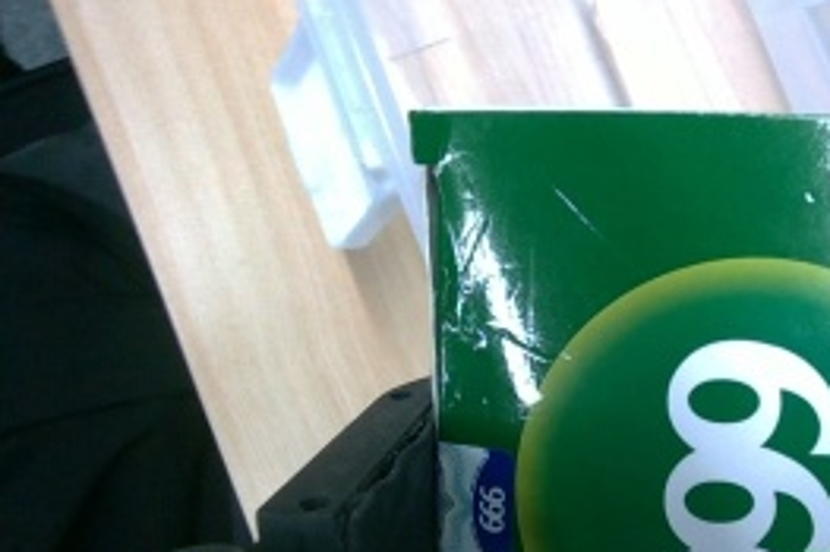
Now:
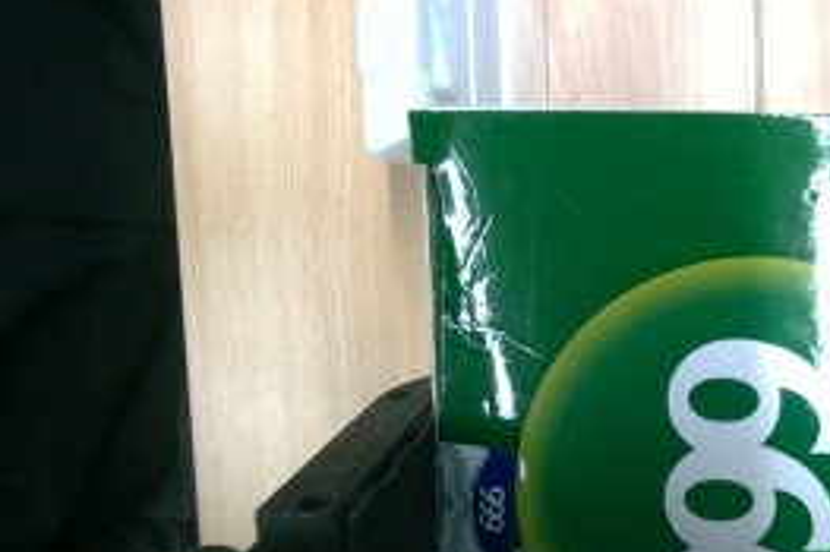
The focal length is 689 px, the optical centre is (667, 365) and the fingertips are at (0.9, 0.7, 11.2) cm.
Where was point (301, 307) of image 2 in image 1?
[315, 406]
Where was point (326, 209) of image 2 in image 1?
[309, 318]
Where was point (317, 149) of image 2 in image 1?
[287, 274]
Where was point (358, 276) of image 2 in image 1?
[353, 363]
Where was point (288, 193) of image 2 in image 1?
[275, 316]
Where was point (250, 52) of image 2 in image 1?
[211, 215]
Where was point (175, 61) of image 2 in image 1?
[146, 227]
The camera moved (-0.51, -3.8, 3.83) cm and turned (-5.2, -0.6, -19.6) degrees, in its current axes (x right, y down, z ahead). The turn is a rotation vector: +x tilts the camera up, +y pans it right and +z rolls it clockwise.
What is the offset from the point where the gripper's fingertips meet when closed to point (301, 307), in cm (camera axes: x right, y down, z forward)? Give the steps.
In image 1: (315, 406)
Lens distortion: small
With the camera's turn undone = (315, 406) rotated by (5.2, 0.6, 19.6) degrees = (339, 225)
Disparity in y = 225 - 307 = -82 px
Pixels from centre = 225 - 365 = -140 px
Depth = (focal length × move down - pixels from centre × move ahead) / disparity = (689 × (-3.8) - (-140) × 3.83) / (-82) = (-2618.2 - (-536.2)) / (-82) = -2082 / (-82) = 25.4 cm
Right of the camera = (x - centre x) × depth / focal length = (301 - 667) × 25.4 / 689 = -13.5 cm
Down from the camera = (y - centre y) × depth / focal length = (307 - 365) × 25.4 / 689 = -2.1 cm
Offset = (right, down, depth) - fingertips = (-13.5, -2.1, 25.4) - (0.9, 0.7, 11.2) = (-14.4, -2.8, 14.2) cm
Between the fingers? no
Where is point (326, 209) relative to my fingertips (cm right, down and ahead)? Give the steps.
In image 1: (309, 318)
Lens distortion: small
With the camera's turn undone = (309, 318) rotated by (5.2, 0.6, 19.6) degrees = (359, 138)
Disparity in y = 138 - 209 = -71 px
Pixels from centre = 138 - 365 = -227 px
Depth = (focal length × move down - pixels from centre × move ahead) / disparity = (689 × (-3.8) - (-227) × 3.83) / (-71) = (-2618.2 - (-869.41)) / (-71) = -1748.79 / (-71) = 24.6 cm
Right of the camera = (x - centre x) × depth / focal length = (326 - 667) × 24.6 / 689 = -12.2 cm
Down from the camera = (y - centre y) × depth / focal length = (209 - 365) × 24.6 / 689 = -5.6 cm
Offset = (right, down, depth) - fingertips = (-12.2, -5.6, 24.6) - (0.9, 0.7, 11.2) = (-13.1, -6.3, 13.4) cm
Between the fingers? no
